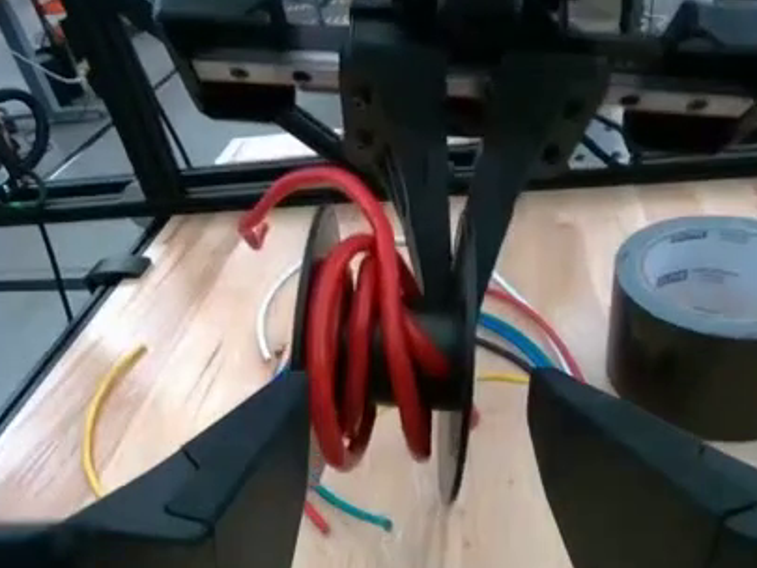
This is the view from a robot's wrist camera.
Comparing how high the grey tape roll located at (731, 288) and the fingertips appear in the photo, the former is higher.
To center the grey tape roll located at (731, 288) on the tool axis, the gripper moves 20.0 centimetres right and 6.2 centimetres down.
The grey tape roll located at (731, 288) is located 30.8 centimetres from the end effector's fingertips.
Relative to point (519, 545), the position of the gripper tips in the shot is higher.
